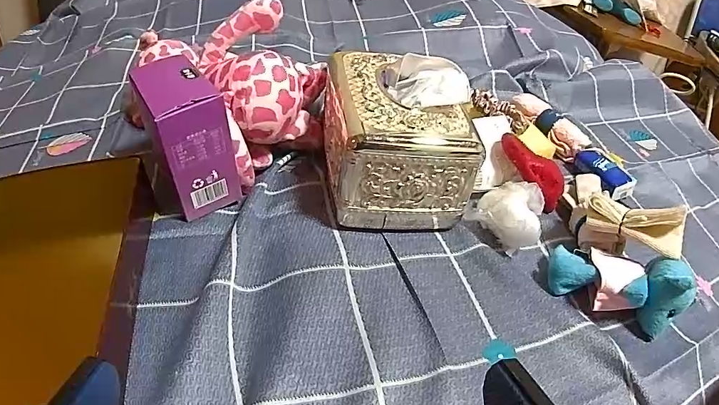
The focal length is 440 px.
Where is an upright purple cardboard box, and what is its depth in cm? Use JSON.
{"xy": [190, 140], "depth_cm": 34.3}
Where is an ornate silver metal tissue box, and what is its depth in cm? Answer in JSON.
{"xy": [404, 154], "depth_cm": 32.9}
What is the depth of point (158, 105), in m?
0.324
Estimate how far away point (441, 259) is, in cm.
36.9
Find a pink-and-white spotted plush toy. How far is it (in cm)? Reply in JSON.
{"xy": [261, 83], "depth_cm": 37.8}
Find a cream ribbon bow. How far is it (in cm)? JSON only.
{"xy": [639, 225], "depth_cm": 30.3}
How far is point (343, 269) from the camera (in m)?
0.357
